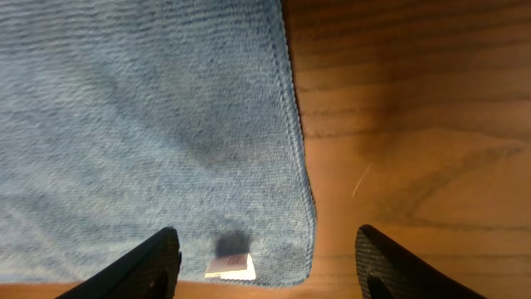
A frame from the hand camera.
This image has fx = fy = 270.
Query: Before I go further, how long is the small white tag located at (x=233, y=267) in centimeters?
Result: 2.5
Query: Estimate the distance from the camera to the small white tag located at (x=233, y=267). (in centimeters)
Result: 14.6
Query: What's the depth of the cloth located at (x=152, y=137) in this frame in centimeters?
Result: 10.9
